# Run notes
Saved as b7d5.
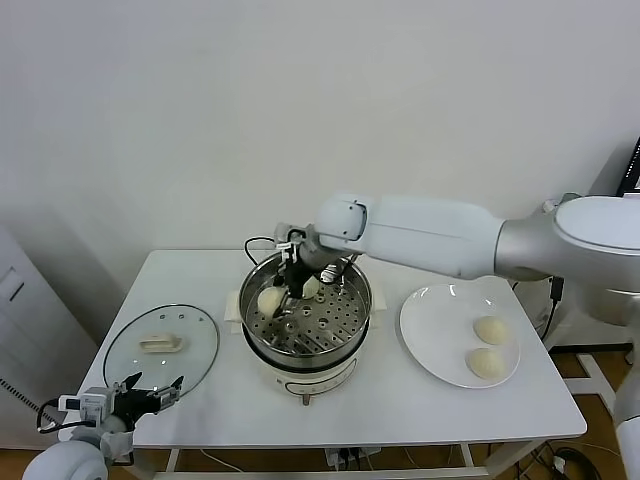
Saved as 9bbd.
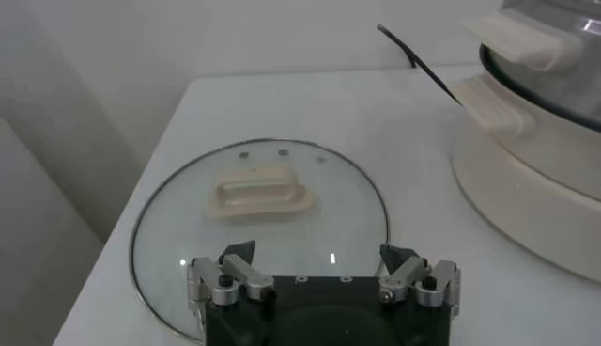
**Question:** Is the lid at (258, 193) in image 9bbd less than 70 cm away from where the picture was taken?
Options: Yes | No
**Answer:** Yes

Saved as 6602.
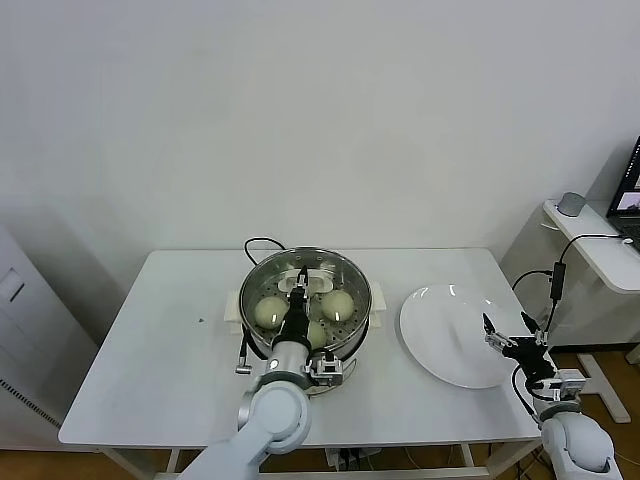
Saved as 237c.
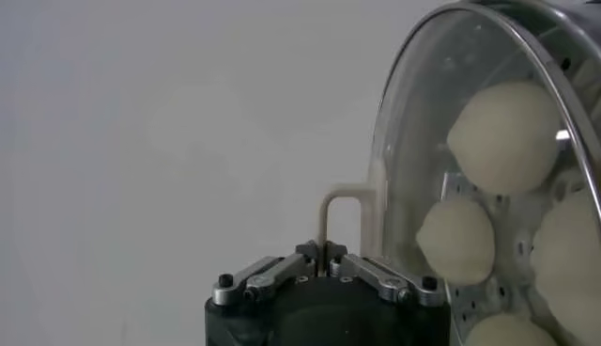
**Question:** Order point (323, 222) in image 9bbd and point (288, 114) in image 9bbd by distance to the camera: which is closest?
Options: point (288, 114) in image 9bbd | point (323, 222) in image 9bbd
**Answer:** point (323, 222) in image 9bbd

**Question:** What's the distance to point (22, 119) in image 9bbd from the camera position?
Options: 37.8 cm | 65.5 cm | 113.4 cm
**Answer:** 65.5 cm

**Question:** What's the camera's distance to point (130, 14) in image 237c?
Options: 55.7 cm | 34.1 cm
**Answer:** 55.7 cm

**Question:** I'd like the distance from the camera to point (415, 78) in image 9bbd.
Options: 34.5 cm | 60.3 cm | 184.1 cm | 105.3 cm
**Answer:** 60.3 cm

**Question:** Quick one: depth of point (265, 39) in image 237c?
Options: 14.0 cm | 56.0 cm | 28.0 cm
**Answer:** 56.0 cm

